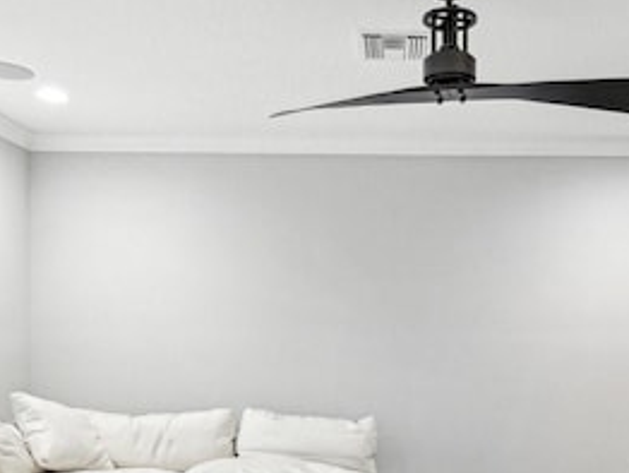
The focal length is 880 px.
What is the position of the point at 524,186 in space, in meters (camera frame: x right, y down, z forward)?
(1.40, -0.33, 5.81)

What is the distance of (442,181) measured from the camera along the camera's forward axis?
5.88 meters

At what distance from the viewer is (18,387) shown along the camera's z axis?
19.1 ft

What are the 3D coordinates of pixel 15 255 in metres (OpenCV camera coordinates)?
(-1.88, 0.15, 5.88)

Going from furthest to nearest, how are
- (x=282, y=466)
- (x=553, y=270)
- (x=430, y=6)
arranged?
(x=553, y=270) → (x=282, y=466) → (x=430, y=6)

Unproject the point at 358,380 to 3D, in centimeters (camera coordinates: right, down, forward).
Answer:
(30, 96, 577)

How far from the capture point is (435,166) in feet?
19.3

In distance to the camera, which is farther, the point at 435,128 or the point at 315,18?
the point at 435,128

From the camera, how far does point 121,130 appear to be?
594 centimetres

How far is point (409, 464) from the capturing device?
18.7 feet

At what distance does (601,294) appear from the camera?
5.68 meters

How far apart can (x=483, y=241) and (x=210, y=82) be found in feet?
6.93

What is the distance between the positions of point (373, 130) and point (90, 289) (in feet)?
7.02

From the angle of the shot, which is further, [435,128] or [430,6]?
[435,128]

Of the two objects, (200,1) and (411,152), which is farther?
(411,152)

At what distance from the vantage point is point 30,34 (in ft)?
13.5

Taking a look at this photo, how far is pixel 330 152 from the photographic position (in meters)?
5.96

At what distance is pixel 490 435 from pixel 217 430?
70.8 inches

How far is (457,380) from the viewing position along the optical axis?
5724 millimetres

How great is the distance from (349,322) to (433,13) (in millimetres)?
2847

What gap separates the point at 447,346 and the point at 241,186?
1737mm

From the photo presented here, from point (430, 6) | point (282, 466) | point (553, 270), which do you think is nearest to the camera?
point (430, 6)

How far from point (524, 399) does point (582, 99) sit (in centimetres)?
289
